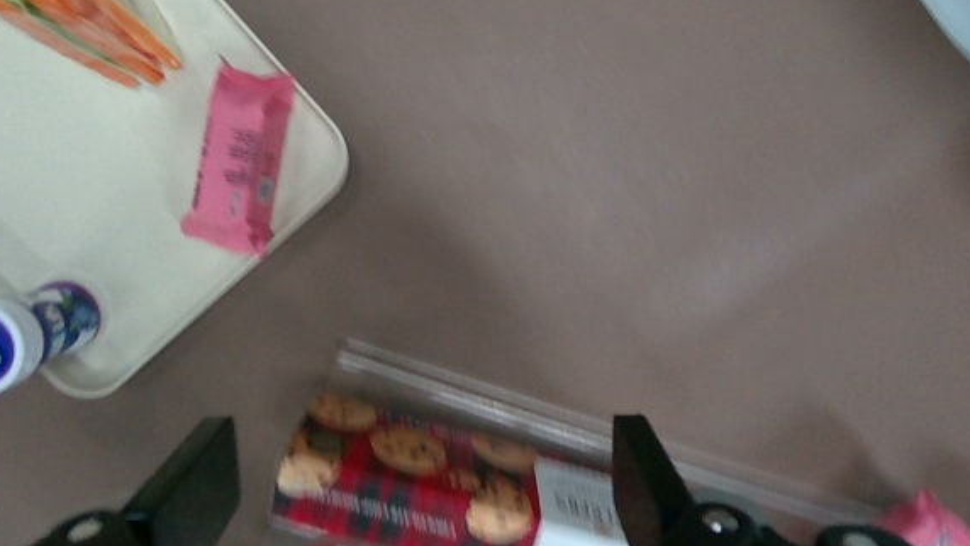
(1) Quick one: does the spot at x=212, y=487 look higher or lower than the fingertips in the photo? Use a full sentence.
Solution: The spot at x=212, y=487 is lower in the photo.
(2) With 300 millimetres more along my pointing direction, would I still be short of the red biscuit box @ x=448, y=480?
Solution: no
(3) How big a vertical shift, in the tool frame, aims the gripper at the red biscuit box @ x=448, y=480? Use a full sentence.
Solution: In the wrist view, the vertical jog that puts the tool tip in line with the red biscuit box @ x=448, y=480 is 134 millimetres down.
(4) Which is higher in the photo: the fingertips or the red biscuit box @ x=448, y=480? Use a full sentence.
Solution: In the photo, the fingertips appear higher than the red biscuit box @ x=448, y=480.
